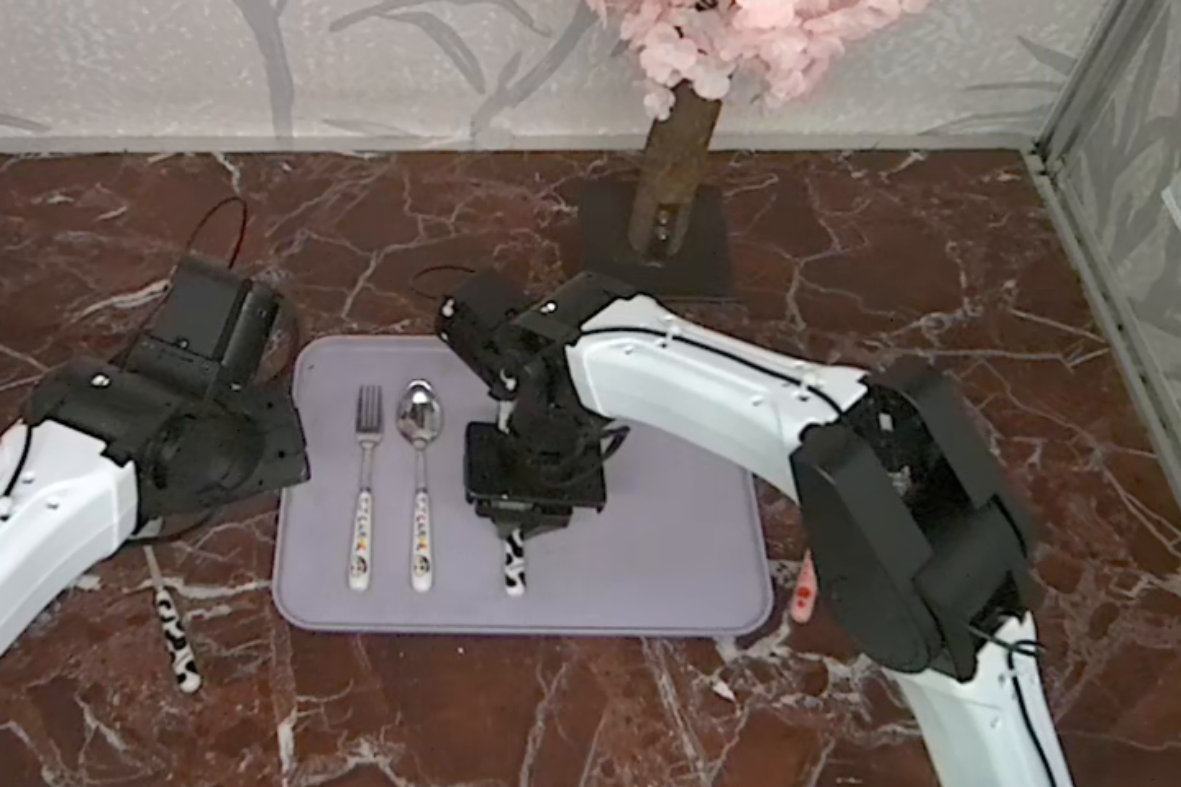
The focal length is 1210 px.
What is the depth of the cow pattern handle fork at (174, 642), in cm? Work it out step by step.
Real size ~ 9.1 cm
Edge pixels: (154, 585), (194, 699)
Size in the image = sqrt((194 - 154)**2 + (699 - 585)**2) = 121 px
Distance from the camera = focal length * real size / size in the image = 1210 * 9.1 / 121 = 91.0 cm
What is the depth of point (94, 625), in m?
0.917
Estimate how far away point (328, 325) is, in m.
1.091
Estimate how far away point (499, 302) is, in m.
0.824
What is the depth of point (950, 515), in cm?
58.6
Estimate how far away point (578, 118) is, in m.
1.259
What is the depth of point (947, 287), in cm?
112.8
